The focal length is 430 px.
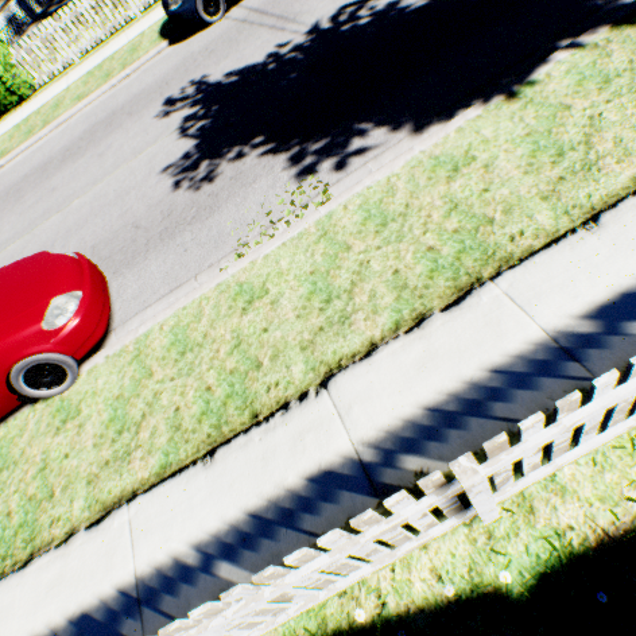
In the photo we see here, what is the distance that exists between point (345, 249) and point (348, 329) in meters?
1.01

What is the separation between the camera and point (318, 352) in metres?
4.20

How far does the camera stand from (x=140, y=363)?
505 centimetres

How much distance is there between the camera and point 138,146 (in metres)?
8.37

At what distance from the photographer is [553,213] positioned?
4.03 m

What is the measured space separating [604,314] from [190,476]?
375 cm

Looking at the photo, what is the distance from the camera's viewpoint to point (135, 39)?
11.8m

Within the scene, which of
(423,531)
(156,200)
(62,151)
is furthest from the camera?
(62,151)

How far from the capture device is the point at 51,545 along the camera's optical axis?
4.21 metres

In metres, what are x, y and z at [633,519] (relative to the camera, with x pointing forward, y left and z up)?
(2.85, -1.95, -1.25)

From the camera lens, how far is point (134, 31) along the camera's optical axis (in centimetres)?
1232

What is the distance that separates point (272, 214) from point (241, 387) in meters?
2.50

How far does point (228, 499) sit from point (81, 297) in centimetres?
311

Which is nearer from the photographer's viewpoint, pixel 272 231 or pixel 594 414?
pixel 594 414

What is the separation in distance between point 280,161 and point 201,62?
502cm

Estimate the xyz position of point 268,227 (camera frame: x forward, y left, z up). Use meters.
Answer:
(5.61, 0.66, 1.20)

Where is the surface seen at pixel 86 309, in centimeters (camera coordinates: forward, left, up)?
(505, 281, 11)

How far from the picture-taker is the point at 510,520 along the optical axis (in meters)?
3.07

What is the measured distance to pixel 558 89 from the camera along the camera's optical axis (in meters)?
4.77

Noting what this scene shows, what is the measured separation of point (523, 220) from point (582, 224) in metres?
0.46

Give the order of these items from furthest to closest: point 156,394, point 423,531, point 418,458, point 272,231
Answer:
point 272,231 > point 156,394 > point 418,458 > point 423,531

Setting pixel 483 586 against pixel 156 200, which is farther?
pixel 156 200

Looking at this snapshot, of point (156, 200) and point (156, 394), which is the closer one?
point (156, 394)
